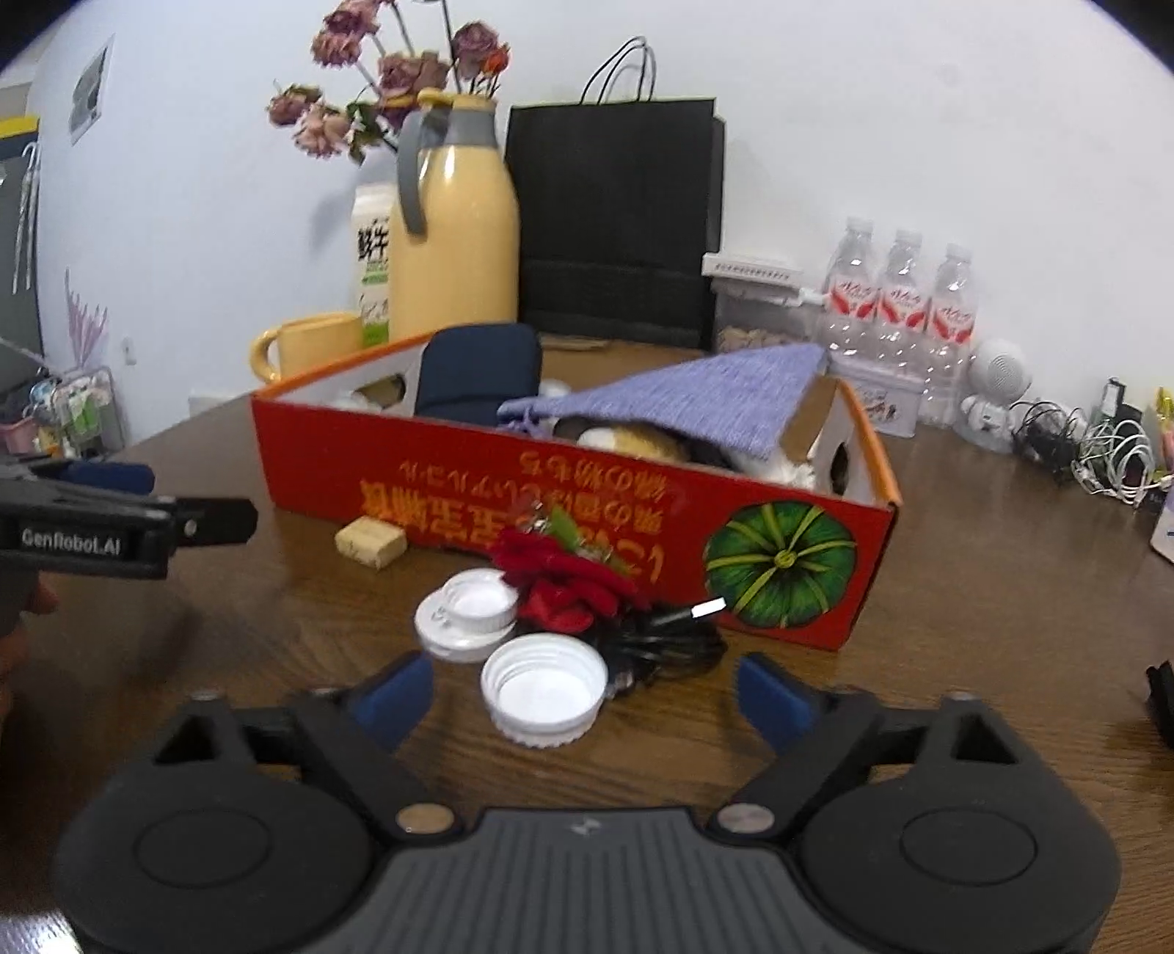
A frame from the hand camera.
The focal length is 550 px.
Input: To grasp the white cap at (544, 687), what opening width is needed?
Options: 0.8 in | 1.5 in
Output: 1.5 in
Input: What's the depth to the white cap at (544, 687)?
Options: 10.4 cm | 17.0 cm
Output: 17.0 cm
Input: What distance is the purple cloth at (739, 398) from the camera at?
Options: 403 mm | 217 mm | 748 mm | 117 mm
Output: 217 mm
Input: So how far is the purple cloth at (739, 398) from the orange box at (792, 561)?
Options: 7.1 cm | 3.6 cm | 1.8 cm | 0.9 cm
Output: 7.1 cm
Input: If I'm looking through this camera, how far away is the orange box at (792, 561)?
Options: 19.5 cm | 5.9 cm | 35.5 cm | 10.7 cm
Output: 19.5 cm
